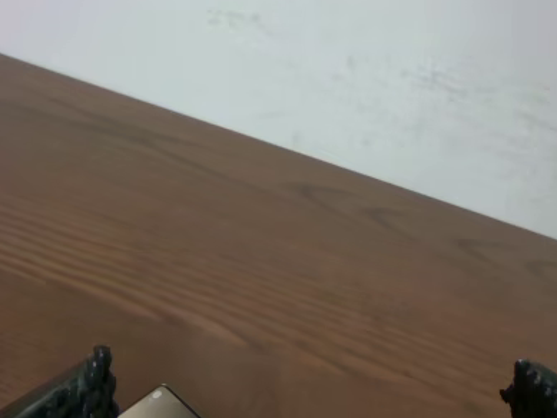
which farther the point at column 222, row 245 vs the point at column 119, row 307 ... The point at column 222, row 245.
nearest to cam (the point at column 201, row 262|the point at column 352, row 143) ... The point at column 201, row 262.
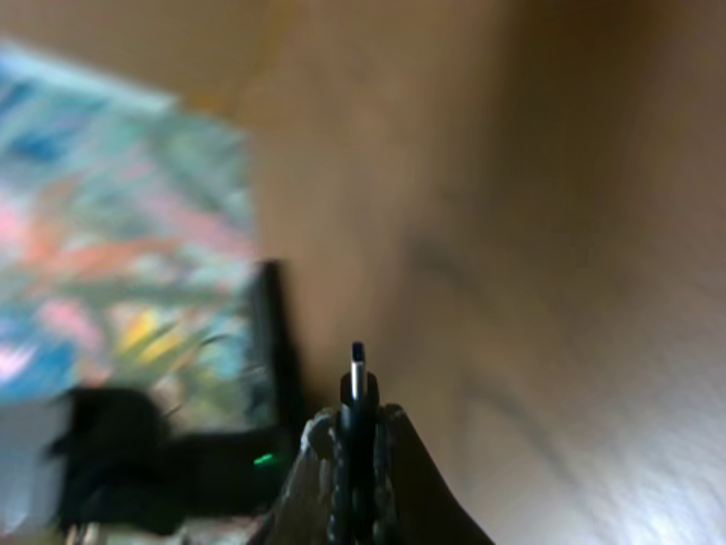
which farther the point at column 613, row 344 vs the point at column 365, row 217 ... The point at column 365, row 217.
nearest to cam (the point at column 315, row 351|the point at column 663, row 317) ... The point at column 663, row 317.
